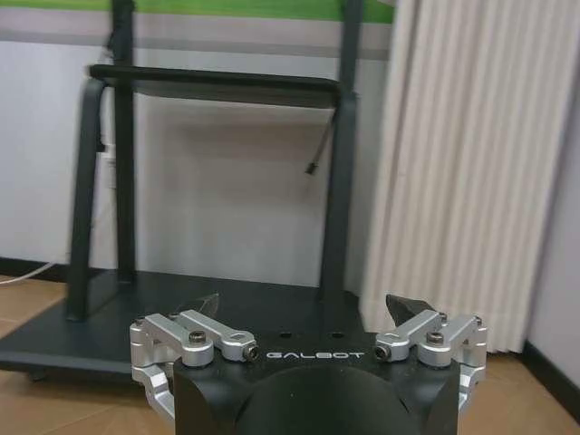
**Which one is less deep in the scene, point [187, 139] or point [450, 158]?**
Point [450, 158].

**Which one is less deep in the scene, point [508, 252] or point [173, 128]?**
Point [508, 252].

**Which one is less deep in the scene, point [191, 134] or point [424, 189]?**
Point [424, 189].

**does point [517, 352] exceed 170 cm in distance from the camera
Reply YES or NO.**
NO.

